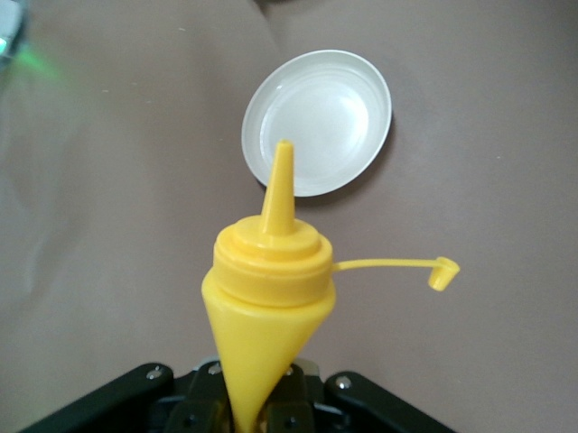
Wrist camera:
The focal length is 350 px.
Give me the range from the camera to the yellow squeeze bottle near (x=272, y=298).
(A) 88 centimetres
(B) 9 centimetres
(C) 20 centimetres
(D) 42 centimetres

(B) 9 centimetres

Tell me how far it is between pixel (x=38, y=417) and the yellow squeeze bottle near (x=272, y=298).
(A) 35 centimetres
(B) 9 centimetres
(C) 18 centimetres
(D) 67 centimetres

(D) 67 centimetres

distance from camera to pixel (x=403, y=209)?
(A) 39 centimetres
(B) 23 centimetres

(A) 39 centimetres

How far is pixel (x=227, y=278) from me, looking through this camera?
(A) 10 centimetres
(B) 7 centimetres

(A) 10 centimetres

What is the distance between the camera and pixel (x=545, y=85)?
(A) 135 centimetres
(B) 261 centimetres
(C) 70 centimetres
(D) 36 centimetres

(D) 36 centimetres

Which is farther away in this picture, pixel (x=38, y=417) or pixel (x=40, y=142)?
(A) pixel (x=40, y=142)
(B) pixel (x=38, y=417)

(A) pixel (x=40, y=142)

